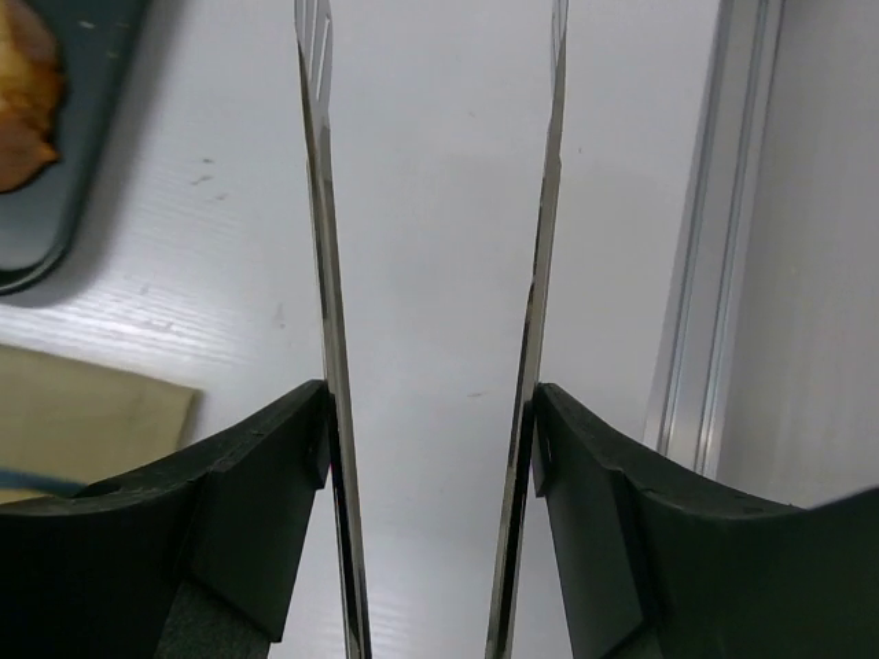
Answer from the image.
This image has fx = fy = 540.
### Current distance from fingertips to the black tray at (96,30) (cm)?
29.4 cm

### Where does the bread sit laterally compared with the fingertips (cm)?
Left by 20.5 cm

### Given the gripper's current pointing direction, how far ahead of the fingertips is the bread (cm)?
18.1 cm

